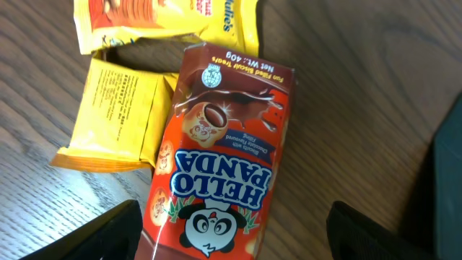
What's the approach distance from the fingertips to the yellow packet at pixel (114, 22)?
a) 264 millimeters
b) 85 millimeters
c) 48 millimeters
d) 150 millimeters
b
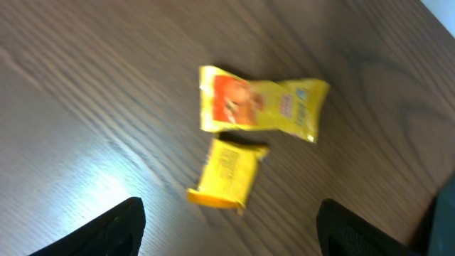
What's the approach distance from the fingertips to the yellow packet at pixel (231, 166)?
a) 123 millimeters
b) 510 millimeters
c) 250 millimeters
a
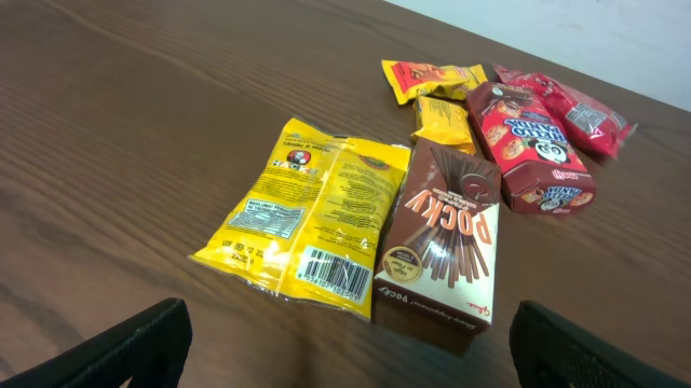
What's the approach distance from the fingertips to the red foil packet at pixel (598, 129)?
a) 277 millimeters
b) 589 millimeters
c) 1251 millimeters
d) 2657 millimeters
a
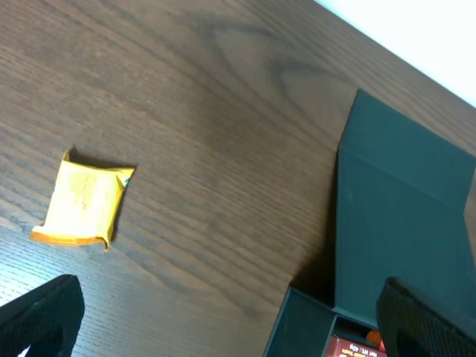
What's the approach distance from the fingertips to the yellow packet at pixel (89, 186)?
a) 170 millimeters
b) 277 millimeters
a
